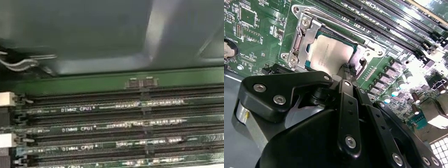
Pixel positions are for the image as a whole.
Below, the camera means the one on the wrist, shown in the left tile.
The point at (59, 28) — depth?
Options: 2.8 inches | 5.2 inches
5.2 inches
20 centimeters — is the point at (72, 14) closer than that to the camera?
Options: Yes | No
Yes
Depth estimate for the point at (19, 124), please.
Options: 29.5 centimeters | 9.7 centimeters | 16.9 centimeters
16.9 centimeters
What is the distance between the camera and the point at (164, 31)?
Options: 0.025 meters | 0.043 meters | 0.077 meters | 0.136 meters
0.136 meters
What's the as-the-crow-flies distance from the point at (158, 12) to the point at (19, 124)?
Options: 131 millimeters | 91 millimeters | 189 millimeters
91 millimeters
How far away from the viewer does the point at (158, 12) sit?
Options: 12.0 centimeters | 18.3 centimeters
12.0 centimeters
